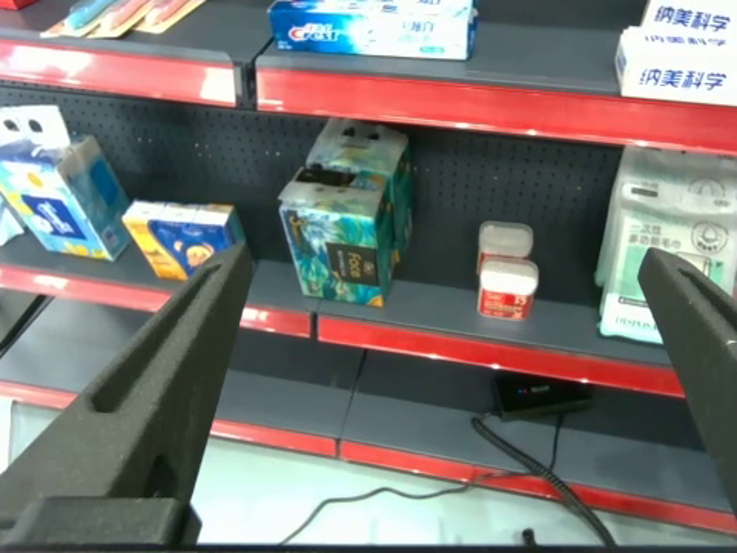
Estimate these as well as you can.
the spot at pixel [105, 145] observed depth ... 37.3 inches
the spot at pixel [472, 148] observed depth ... 31.6 inches
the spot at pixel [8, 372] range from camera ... 42.0 inches
